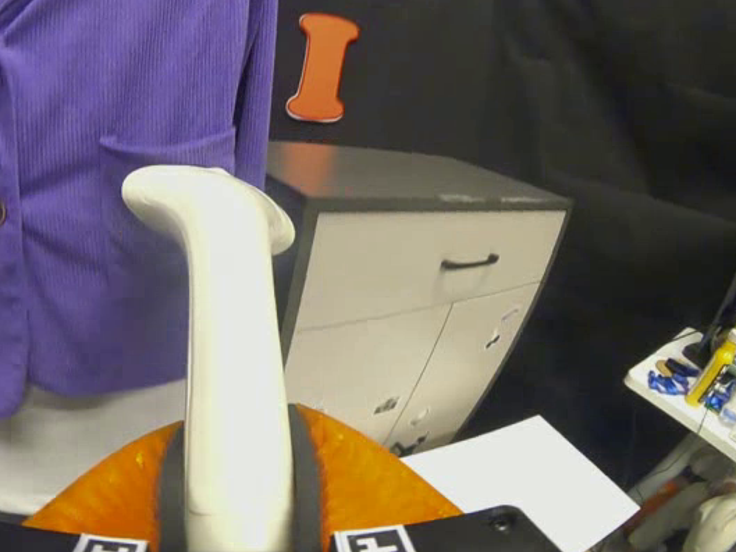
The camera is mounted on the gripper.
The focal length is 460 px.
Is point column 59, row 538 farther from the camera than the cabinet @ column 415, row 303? No
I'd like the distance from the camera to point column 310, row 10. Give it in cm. 93.6 centimetres
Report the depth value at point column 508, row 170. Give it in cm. 148.7 centimetres
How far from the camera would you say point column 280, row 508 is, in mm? 91 millimetres
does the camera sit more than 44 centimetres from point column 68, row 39 No
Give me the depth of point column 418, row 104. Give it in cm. 125.2 centimetres
